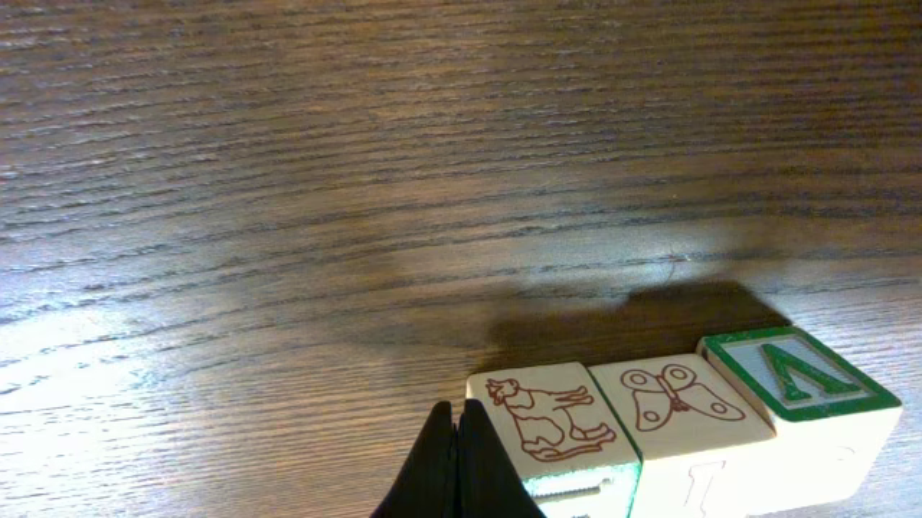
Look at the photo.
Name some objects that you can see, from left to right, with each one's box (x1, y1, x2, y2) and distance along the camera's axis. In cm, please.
- white wooden block: [467, 363, 640, 518]; 9.4 cm
- white wooden block: [591, 354, 774, 518]; 9.5 cm
- white wooden block: [699, 327, 902, 514]; 9.7 cm

